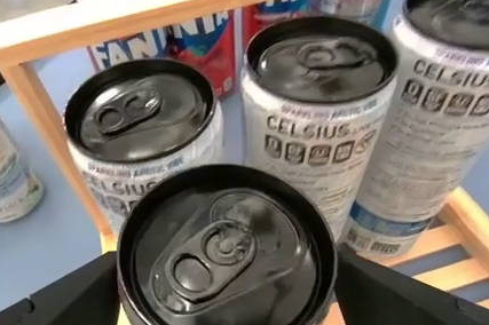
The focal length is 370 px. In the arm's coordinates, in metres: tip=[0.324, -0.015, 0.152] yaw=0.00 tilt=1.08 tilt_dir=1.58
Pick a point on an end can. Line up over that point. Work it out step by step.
End can: at (226, 258)
Where the gripper would land: (229, 268)
Offset right in the picture ≈ -0.001 m
Offset up in the picture ≈ -0.007 m (as if seen from straight overhead; perspective puts the point's pixel above the landing spot)
Picture right, in the arm's axes = (cos(yaw), sin(yaw)) = (cos(0.00), sin(0.00)) = (1.000, 0.000)
Picture up, in the arm's axes = (-sin(yaw), cos(yaw)) = (0.000, 1.000)
Move = offset right × picture right + offset up × picture up = -0.001 × (1.000, 0.000) + (-0.007) × (0.000, 1.000) = (-0.001, -0.007) m
Target = tip + move = (0.324, -0.015) + (-0.001, -0.007) = (0.323, -0.022) m
Length of the move = √((-0.001)² + (-0.007)²) = 0.007 m
Already lined up (within 0.02 m)? 0.007 < 0.02, so yes
